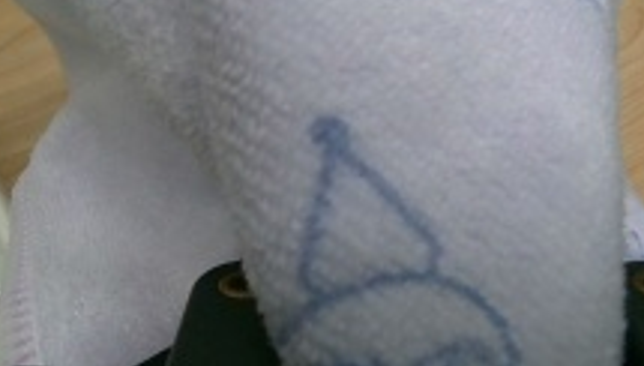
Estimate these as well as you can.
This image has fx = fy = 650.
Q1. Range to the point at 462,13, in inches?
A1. About 2.4 in

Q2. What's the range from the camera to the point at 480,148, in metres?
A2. About 0.061 m

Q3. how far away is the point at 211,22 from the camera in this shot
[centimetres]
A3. About 6.6 cm

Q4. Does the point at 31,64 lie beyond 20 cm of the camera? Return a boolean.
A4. True

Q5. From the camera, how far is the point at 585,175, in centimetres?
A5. About 6.3 cm

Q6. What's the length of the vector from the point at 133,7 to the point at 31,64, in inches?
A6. About 8.5 in

